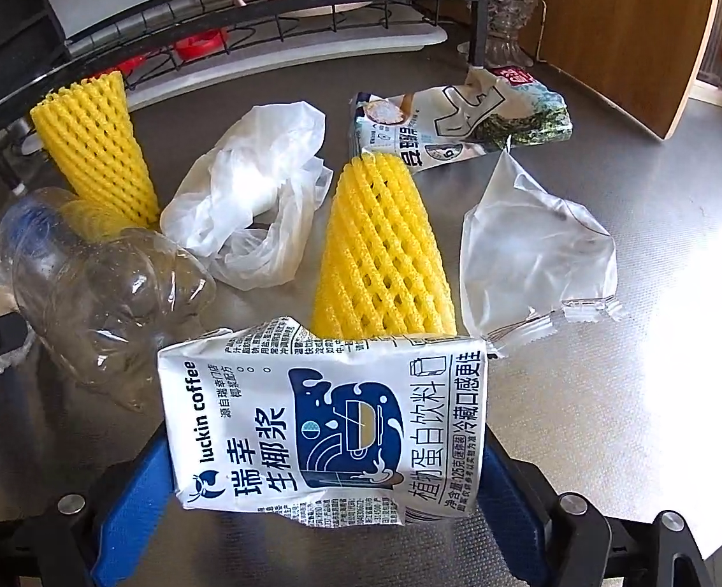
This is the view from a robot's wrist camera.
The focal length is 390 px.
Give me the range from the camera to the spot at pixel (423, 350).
3.6 inches
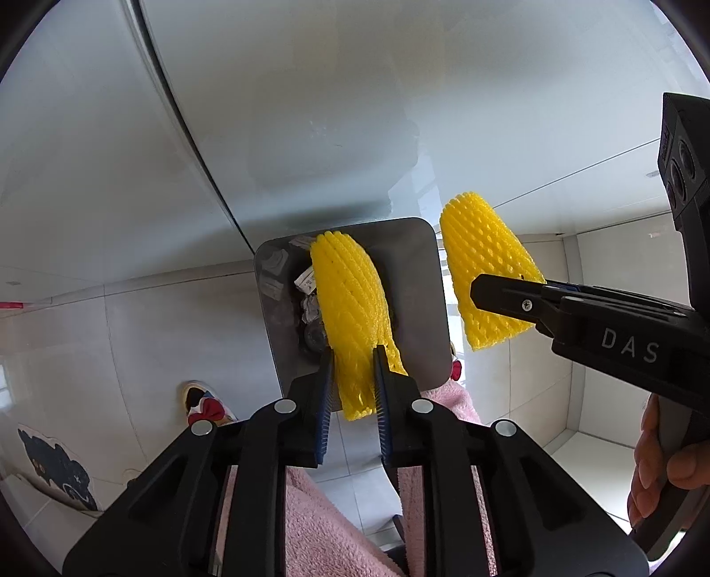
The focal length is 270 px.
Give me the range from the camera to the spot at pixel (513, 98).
4.5 inches
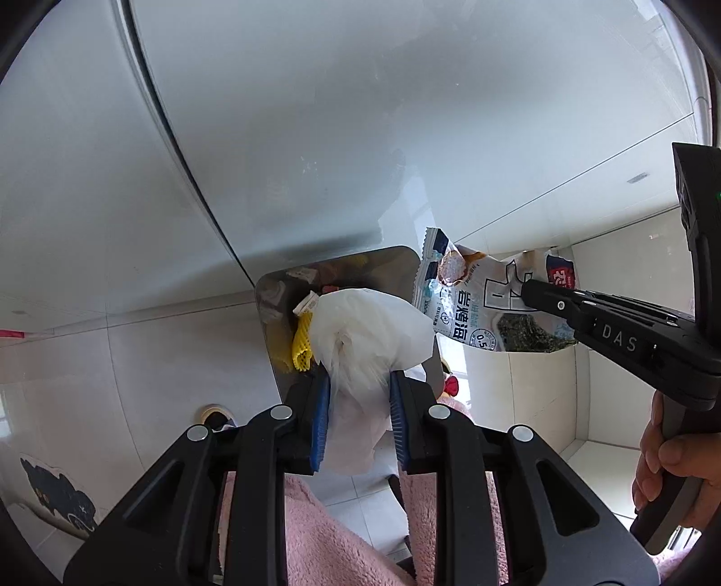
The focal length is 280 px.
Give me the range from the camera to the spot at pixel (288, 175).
6.7 inches
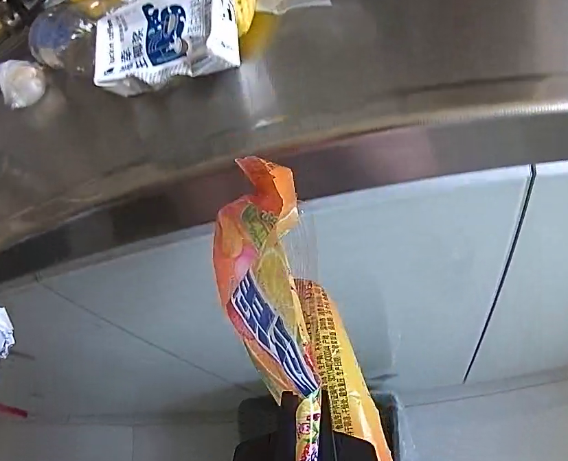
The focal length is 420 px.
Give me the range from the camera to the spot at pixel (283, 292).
4.5 inches
